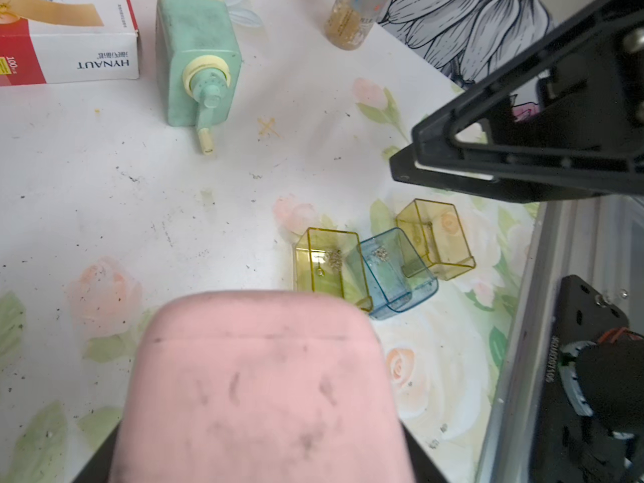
In three-dimensional space, how far apart are the surface at 293,316 and the pink pencil sharpener @ 261,410, in cm?
2 centimeters.

How far away from the viewer does the surface at 293,316 sit, in cm?
7 centimeters.

Identify whichever of the surface at 518,338 and the surface at 348,325 lies farther from the camera.
The surface at 518,338.

I'd like the distance from the camera to the surface at 354,10. (Unit: cm)
37 centimeters.

How far from the camera would you say the pink pencil sharpener @ 261,410 is, in cm?
6 centimeters.

Please compute the straight-line distance between the surface at 0,163 and the surface at 518,338. (Unit: cm)
45 centimeters.

